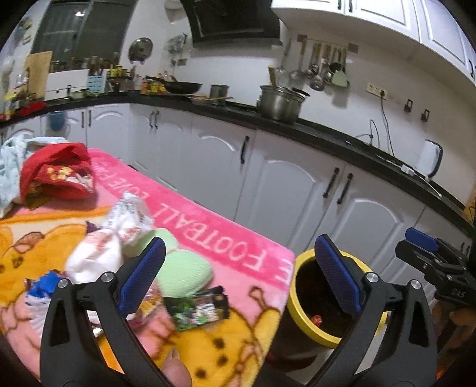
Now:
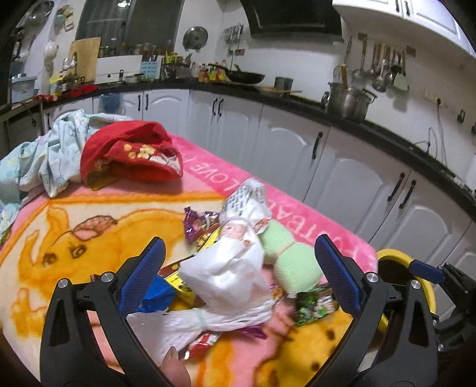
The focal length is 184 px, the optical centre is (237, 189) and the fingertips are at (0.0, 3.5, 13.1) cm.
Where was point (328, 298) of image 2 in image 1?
[209, 306]
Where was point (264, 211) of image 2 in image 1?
[135, 221]
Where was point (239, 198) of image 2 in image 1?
[112, 210]
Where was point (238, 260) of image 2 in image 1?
[93, 261]
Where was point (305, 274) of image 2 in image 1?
[180, 281]
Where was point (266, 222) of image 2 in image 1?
[136, 230]
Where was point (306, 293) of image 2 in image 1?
[175, 298]
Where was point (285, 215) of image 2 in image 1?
[185, 224]
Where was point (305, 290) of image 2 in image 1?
[176, 295]
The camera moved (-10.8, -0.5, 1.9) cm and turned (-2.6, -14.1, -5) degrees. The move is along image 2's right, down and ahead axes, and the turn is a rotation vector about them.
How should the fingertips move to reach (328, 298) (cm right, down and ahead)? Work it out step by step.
Same point in image 1: (209, 306)
Lens distortion: too large to triangulate
Depth ≈ 17.3 cm
Right of the camera ≈ 10.9 cm
Down from the camera ≈ 13.2 cm
From the fingertips = (right, down, depth) - fingertips = (10.9, 13.2, 17.3) - (0.0, 3.5, 13.1) = (10.9, 9.7, 4.2) cm
Between the fingers? no
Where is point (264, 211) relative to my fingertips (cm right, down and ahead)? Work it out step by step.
Same point in image 1: (135, 221)
Lens distortion: too large to triangulate
Depth ≈ 21.1 cm
Right of the camera = (x - centre x) * depth / focal length = (264 - 237) * 21.1 / 184 = 3.1 cm
Down from the camera = (y - centre y) * depth / focal length = (211 - 189) * 21.1 / 184 = 2.5 cm
From the fingertips = (right, down, depth) - fingertips = (3.1, 2.5, 21.1) - (0.0, 3.5, 13.1) = (3.1, -1.0, 8.0) cm
Between the fingers? no
